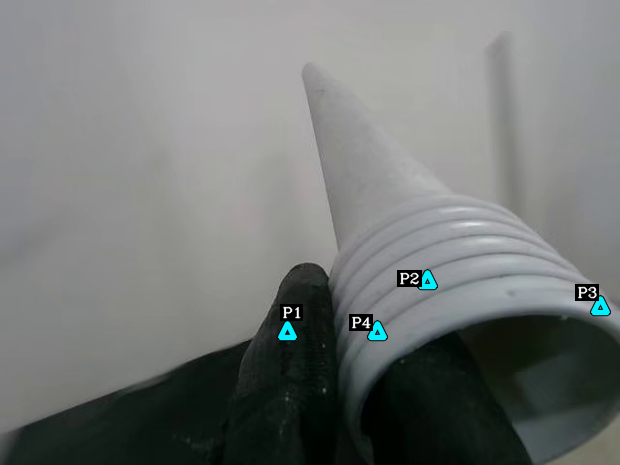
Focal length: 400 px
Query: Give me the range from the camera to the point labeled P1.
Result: It's roughly 6.3 cm from the lens.
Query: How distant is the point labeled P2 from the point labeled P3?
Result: That's roughly 2.6 cm.
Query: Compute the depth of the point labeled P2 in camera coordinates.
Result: That's 6.1 cm.
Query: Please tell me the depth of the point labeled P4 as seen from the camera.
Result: 6.2 cm.
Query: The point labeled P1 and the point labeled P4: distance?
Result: Somewhere around 1.4 cm.
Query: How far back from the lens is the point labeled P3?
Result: Roughly 5.9 cm.
